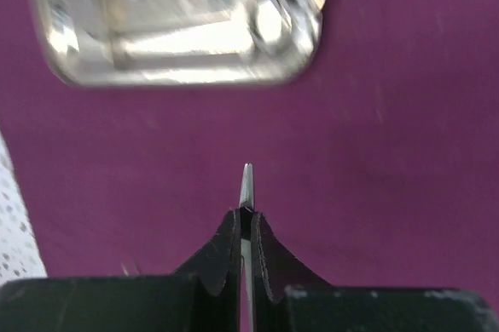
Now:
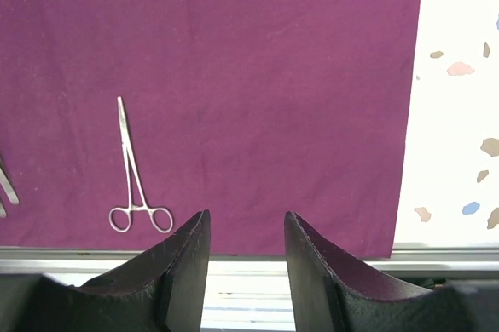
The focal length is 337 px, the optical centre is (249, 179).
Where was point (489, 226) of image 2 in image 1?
out of view
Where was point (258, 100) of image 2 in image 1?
out of view
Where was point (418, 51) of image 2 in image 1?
out of view
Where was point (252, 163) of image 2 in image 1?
out of view
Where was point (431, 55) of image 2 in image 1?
out of view
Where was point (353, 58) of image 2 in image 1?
out of view
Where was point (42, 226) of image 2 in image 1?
out of view
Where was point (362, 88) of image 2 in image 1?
out of view
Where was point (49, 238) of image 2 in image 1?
out of view
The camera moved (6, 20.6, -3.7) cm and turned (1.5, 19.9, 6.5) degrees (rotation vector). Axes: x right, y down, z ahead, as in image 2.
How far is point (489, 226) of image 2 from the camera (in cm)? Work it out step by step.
Match in image 1: out of view, so can't triangulate
Depth by eye ~ 30.4 cm
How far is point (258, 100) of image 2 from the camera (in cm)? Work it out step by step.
Match in image 1: out of view, so can't triangulate
Depth by eye ~ 29.2 cm
